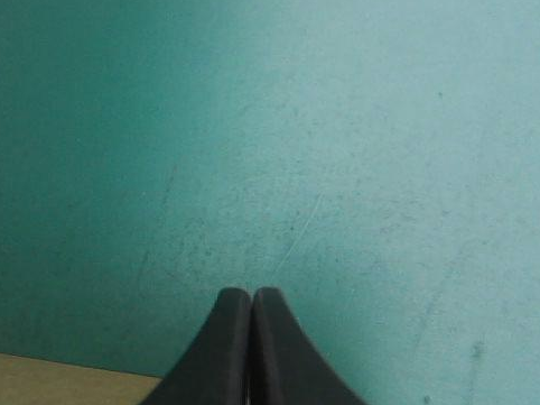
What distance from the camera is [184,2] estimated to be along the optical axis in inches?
13.95

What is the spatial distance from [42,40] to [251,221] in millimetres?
184

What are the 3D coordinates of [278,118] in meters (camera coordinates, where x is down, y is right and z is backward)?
(-0.052, 0.005, -0.342)

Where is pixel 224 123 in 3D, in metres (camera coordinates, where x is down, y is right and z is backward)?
(-0.049, -0.028, -0.343)

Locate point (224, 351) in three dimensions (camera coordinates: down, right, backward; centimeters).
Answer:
(2.4, -0.7, -9.1)

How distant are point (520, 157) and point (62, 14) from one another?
0.984 ft

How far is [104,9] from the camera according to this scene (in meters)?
0.357

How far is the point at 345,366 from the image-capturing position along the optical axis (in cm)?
32.0

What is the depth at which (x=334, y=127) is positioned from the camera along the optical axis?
33.9cm

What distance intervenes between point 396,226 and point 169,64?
17.3 centimetres

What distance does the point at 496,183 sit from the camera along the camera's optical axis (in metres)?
0.327

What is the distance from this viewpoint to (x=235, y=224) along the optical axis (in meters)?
0.335

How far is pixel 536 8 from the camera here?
34.0cm

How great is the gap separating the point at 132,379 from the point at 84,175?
127mm

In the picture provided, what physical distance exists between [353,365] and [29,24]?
0.974 feet

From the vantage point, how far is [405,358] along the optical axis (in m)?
0.318

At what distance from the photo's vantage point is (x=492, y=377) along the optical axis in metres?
0.314

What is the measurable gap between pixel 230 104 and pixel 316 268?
114 millimetres
